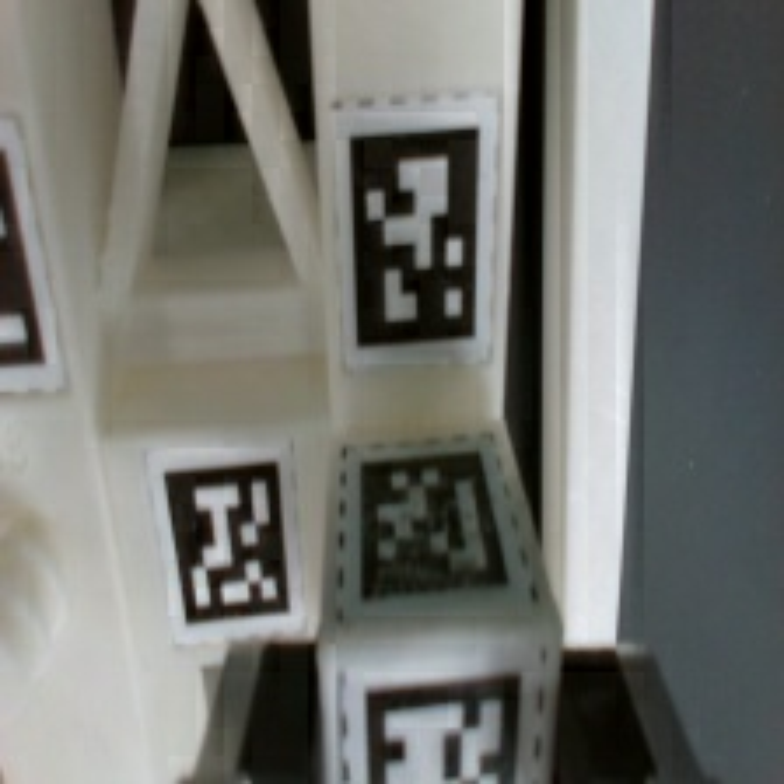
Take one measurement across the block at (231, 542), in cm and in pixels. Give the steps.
True span ≈ 2.8 cm
Edges: (161, 548), (294, 537)
Apparent span = √((294 − 161)² + (548 − 537)²) = 133 px
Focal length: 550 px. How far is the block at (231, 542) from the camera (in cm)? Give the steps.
Depth = focal length × true span ÷ apparent span = 550 × 2.8 ÷ 133 = 11.6 cm
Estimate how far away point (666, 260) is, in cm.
20.1
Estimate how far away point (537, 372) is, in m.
0.211
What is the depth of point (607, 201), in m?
0.161
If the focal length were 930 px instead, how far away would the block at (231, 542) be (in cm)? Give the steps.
Depth = focal length × true span ÷ apparent span = 930 × 2.8 ÷ 133 = 19.6 cm
